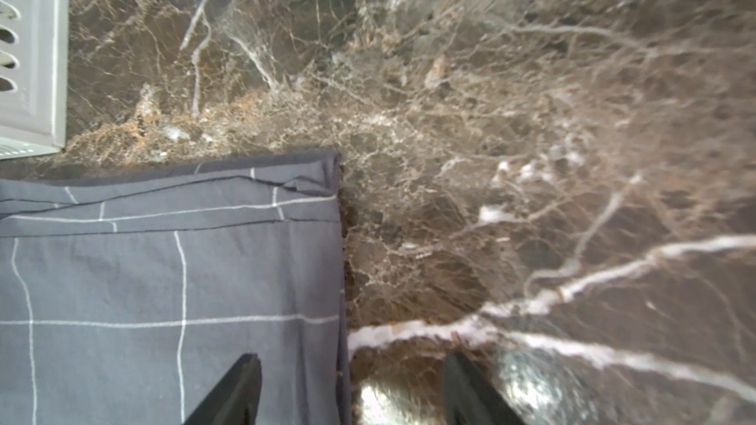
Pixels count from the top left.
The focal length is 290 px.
forward distance from fingertips along the gripper's axis to the grey cloth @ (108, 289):
50 mm
L/R of the grey cloth w.r.t. gripper:
left
